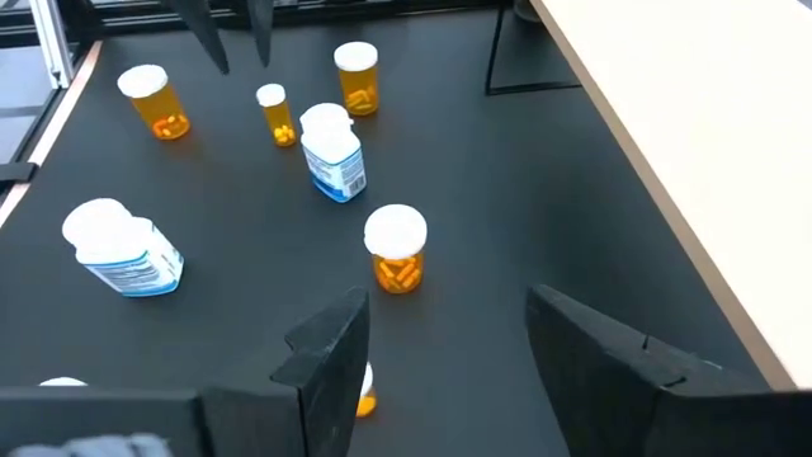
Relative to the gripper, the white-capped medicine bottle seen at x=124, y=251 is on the left.
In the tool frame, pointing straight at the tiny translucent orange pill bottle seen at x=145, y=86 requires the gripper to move up.
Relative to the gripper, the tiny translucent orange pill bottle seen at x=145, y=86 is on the left.
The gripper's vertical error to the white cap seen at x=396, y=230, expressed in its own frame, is 2 in down.
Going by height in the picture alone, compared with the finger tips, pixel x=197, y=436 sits lower.
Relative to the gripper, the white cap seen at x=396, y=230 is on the left.
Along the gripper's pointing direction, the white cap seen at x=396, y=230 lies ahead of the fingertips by 7 in.
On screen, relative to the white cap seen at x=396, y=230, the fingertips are lower.
